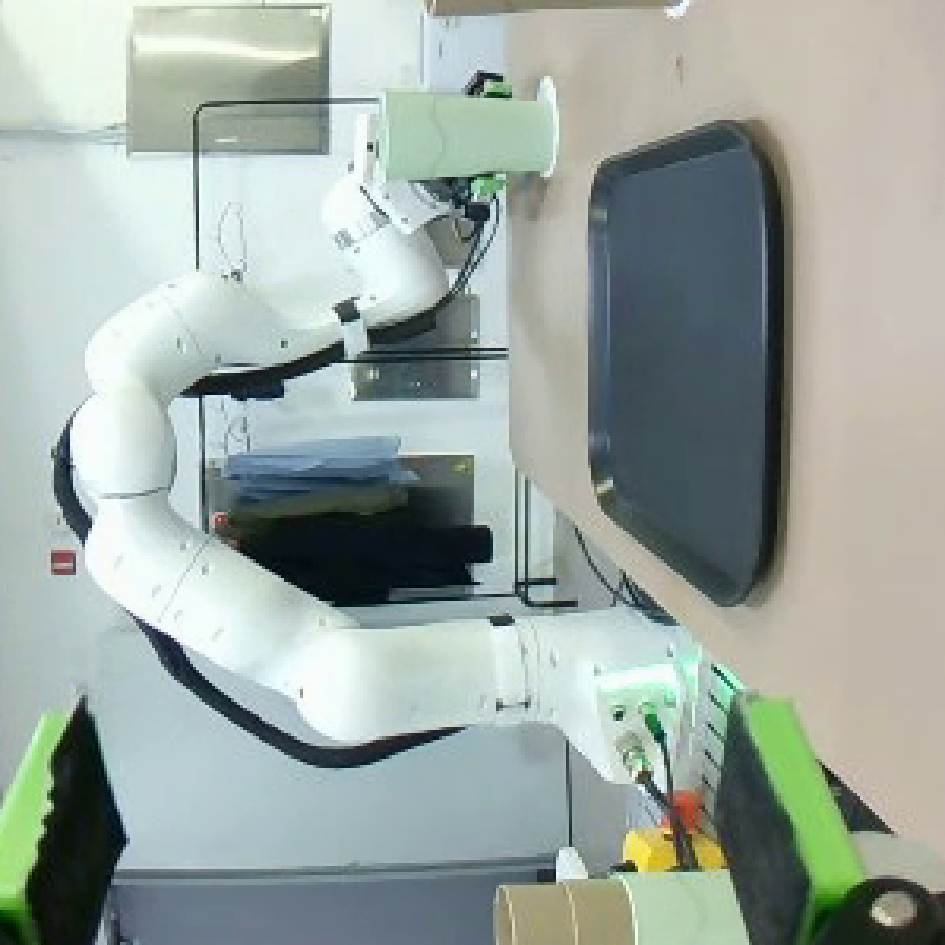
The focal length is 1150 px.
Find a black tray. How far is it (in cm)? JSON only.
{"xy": [684, 213], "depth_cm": 67.1}
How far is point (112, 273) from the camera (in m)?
4.35
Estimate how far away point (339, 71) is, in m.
4.38
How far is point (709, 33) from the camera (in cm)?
63.3
